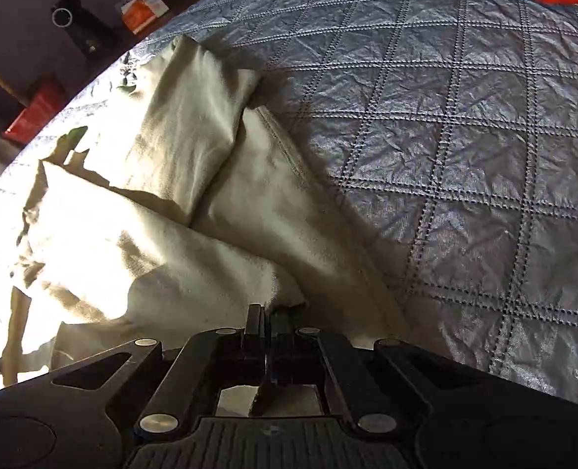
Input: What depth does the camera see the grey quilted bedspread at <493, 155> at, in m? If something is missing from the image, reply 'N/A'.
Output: 0.175 meters
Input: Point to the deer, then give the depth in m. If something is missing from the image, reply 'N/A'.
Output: N/A
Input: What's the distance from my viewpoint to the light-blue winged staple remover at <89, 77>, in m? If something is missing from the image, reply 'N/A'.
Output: N/A
